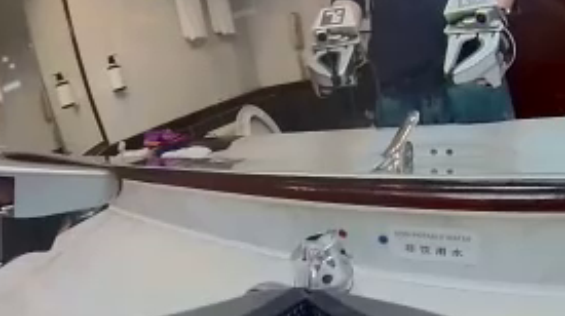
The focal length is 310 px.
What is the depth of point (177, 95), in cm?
161.5
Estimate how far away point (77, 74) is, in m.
1.17
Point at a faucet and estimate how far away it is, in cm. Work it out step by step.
Position in the image: (321, 261)
Edges: (292, 261), (350, 261)
Size in the image = 350 − 292 = 58 px
True size ≈ 5.1 cm
Depth = focal length × true size ÷ size in the image = 310 × 5.1 ÷ 58 = 27.3 cm
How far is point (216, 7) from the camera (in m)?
1.75
